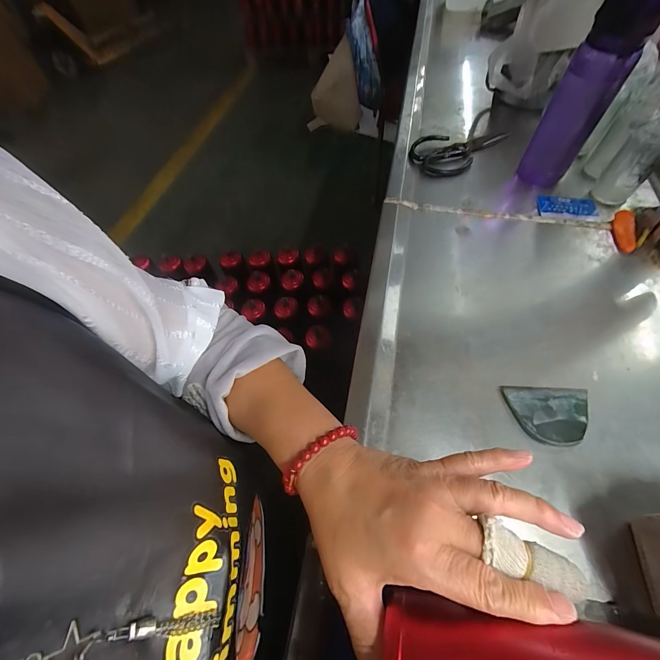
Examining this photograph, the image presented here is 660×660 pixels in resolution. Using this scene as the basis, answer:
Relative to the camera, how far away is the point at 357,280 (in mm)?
987

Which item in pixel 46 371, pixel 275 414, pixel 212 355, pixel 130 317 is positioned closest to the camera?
pixel 46 371

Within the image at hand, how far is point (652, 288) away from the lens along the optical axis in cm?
42.5

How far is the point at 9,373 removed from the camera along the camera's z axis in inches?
5.44

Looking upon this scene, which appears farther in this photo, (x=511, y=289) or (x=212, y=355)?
(x=511, y=289)

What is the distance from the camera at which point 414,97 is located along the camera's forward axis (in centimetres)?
71.4

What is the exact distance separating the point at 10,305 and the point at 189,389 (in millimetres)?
158

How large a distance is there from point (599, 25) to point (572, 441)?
49.3 centimetres

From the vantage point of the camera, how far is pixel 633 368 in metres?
0.368

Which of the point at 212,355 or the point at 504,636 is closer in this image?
the point at 504,636

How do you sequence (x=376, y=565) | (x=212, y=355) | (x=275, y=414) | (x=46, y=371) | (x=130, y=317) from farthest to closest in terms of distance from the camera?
(x=212, y=355), (x=275, y=414), (x=130, y=317), (x=376, y=565), (x=46, y=371)

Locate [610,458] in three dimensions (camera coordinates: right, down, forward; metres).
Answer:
(0.265, 0.122, 0.302)

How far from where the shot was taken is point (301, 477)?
0.214 meters

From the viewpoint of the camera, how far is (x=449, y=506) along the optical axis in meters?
0.185

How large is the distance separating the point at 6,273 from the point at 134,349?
0.271 ft

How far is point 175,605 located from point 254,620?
5.49 inches

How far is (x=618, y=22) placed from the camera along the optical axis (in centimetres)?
38.3

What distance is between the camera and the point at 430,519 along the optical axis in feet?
0.566

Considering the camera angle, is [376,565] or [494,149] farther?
[494,149]

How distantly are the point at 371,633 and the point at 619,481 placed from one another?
0.902 ft

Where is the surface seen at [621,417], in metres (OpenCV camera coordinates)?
(0.298, 0.090, 0.329)

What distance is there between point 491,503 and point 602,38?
1.832ft

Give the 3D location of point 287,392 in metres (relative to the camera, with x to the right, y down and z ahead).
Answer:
(-0.036, 0.052, 0.263)
